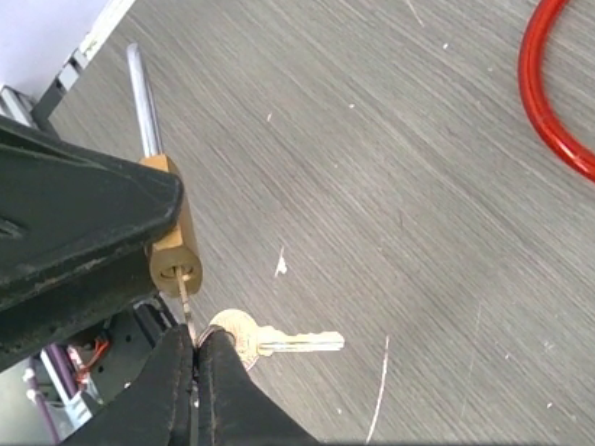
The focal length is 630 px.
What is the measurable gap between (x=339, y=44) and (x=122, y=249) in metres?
0.388

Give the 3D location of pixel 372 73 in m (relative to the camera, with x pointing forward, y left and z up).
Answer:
(0.472, -0.052, 0.107)

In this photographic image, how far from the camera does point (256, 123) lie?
511 millimetres

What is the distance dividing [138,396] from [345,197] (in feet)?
1.220

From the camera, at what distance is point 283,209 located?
48.2 centimetres

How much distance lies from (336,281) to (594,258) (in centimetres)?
15.7

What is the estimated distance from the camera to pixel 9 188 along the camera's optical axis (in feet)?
0.443

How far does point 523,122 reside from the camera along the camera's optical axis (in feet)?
1.362

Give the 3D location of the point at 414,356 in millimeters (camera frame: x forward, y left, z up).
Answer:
(411, -74, -86)

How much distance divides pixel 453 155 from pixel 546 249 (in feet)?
0.276

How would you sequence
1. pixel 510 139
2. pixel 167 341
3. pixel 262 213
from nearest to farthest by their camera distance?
1. pixel 167 341
2. pixel 510 139
3. pixel 262 213

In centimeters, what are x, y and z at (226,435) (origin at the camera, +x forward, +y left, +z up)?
(8.1, 0.9, -2.8)

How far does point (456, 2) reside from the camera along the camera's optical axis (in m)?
0.454

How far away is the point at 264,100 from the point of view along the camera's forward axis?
1.683 ft

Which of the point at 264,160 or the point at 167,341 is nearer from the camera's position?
the point at 167,341

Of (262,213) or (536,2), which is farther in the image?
(262,213)

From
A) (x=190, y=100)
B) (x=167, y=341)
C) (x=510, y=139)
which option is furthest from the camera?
(x=190, y=100)

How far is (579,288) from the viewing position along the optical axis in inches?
14.92

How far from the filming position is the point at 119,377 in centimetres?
50.6

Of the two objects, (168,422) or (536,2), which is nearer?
(168,422)

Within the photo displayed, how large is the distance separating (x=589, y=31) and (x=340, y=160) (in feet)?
0.554

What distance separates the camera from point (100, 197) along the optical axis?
0.452 ft

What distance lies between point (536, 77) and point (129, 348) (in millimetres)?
357
